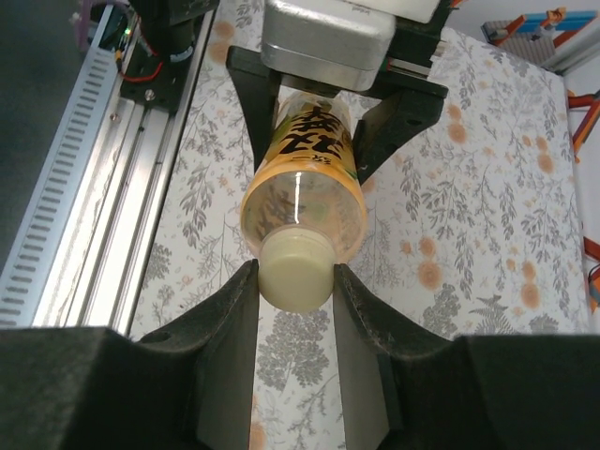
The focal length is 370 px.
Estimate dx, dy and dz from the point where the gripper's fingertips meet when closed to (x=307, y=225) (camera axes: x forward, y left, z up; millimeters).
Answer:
(5, -4, 18)

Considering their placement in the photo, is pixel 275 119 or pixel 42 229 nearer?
pixel 275 119

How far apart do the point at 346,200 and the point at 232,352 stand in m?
0.110

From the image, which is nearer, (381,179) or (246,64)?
(246,64)

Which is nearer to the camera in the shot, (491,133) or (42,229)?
(42,229)

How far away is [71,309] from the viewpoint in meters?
0.382

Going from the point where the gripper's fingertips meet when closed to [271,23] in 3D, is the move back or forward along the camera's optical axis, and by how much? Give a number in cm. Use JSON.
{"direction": "back", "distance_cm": 3.4}

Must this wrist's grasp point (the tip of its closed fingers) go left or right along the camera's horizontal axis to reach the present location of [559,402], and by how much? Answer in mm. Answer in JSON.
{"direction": "right", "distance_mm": 23}

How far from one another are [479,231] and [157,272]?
485 mm

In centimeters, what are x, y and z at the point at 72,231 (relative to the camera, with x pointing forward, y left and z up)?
(40.2, 25.2, -0.8)

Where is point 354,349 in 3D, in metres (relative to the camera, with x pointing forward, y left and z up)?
(0.066, -0.009, -0.022)

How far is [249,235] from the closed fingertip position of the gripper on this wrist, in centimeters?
3.4

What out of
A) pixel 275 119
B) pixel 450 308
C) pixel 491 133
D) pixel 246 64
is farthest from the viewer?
pixel 491 133

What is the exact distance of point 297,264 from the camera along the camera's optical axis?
0.136m

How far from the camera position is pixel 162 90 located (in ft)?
1.536

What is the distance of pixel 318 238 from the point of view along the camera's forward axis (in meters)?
0.145

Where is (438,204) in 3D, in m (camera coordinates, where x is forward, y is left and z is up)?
(0.578, -0.214, 0.029)

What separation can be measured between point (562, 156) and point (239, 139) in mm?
629

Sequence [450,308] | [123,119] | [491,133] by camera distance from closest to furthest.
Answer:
[123,119] < [450,308] < [491,133]

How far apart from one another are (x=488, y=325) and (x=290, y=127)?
0.498 meters

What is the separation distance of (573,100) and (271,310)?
802 millimetres

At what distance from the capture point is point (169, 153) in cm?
46.0

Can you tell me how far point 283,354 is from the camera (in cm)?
44.1

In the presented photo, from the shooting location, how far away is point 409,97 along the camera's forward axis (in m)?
0.176

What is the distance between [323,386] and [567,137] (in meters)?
0.690

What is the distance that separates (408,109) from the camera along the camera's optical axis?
0.581ft

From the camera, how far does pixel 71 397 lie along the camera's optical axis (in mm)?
31
